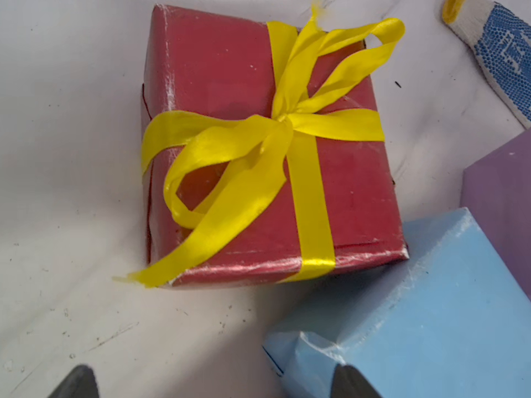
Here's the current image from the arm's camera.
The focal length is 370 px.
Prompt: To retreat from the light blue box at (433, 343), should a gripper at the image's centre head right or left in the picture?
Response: left

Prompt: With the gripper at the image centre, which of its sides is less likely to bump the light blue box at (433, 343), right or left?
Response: left

